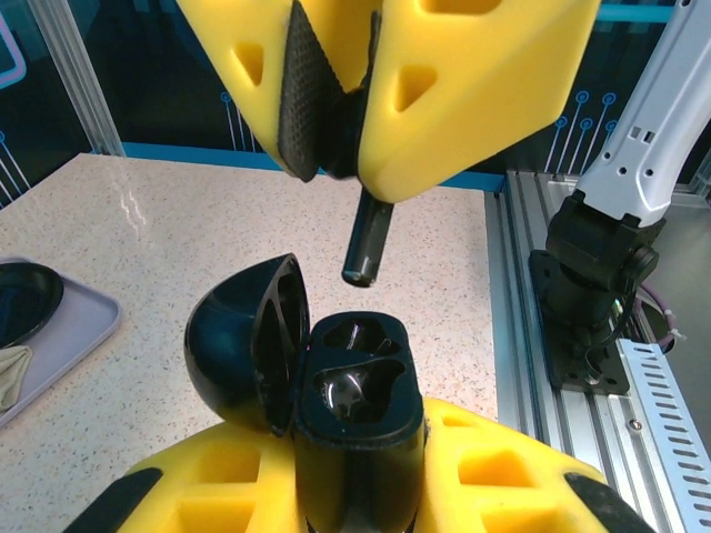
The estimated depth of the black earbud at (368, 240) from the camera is 7.1 centimeters.
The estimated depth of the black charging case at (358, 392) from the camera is 6.7 centimeters.
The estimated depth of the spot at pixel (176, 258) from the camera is 55.0 centimeters.
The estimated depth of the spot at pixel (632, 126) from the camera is 32.8 centimeters.
